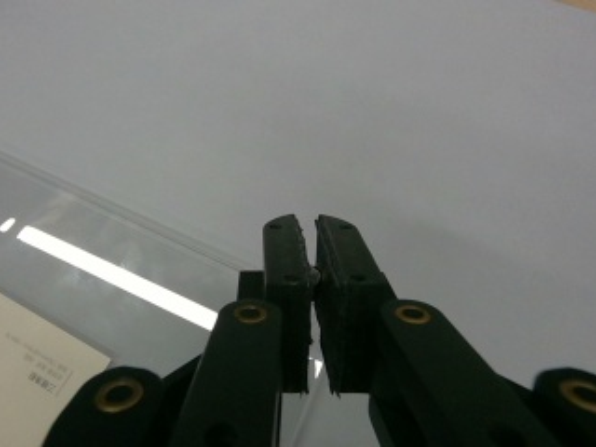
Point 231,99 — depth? Approximately 8.0 in
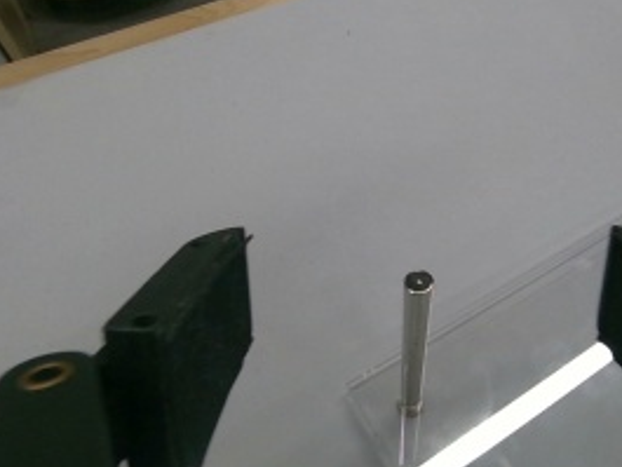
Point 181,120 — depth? Approximately 10.2 in
